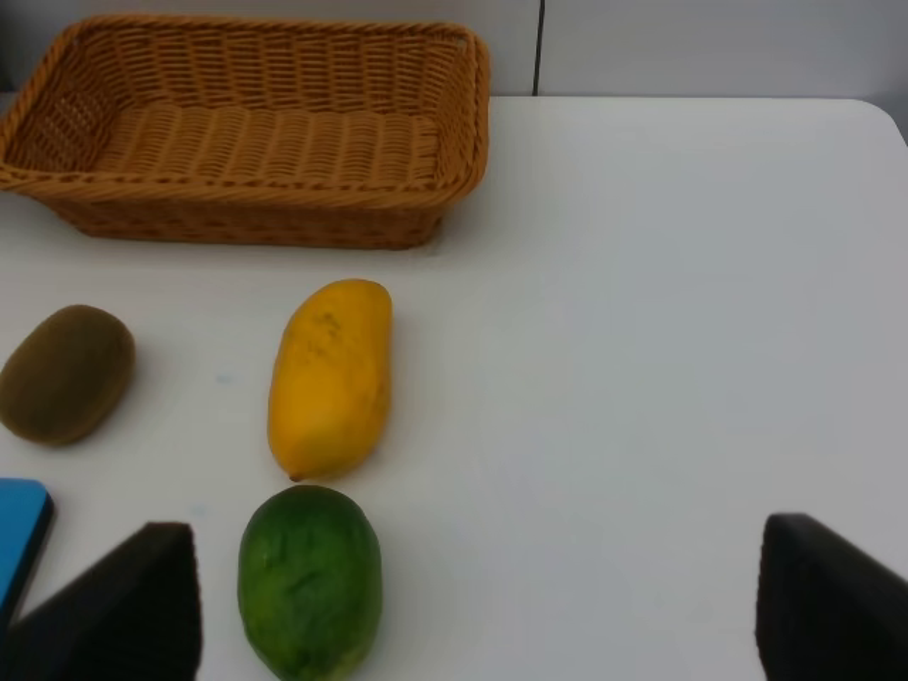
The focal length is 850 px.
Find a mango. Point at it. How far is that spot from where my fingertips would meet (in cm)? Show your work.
Where the fingertips would meet: at (484, 565), depth ≈ 12.0 cm
Mango: at (329, 375), depth ≈ 40.6 cm
Ahead = object depth - fingertip depth = 40.6 - 12.0 = 28.6 cm
Right of the fingertips ≈ -6.2 cm
Down from the fingertips ≈ -1.7 cm
Total distance = √(ahead² + right² + down²) = √(28.6² + (-6.2)² + (-1.7)²) = 29.3 cm
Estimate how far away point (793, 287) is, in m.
0.510
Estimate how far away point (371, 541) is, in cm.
35.4
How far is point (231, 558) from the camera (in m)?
0.399
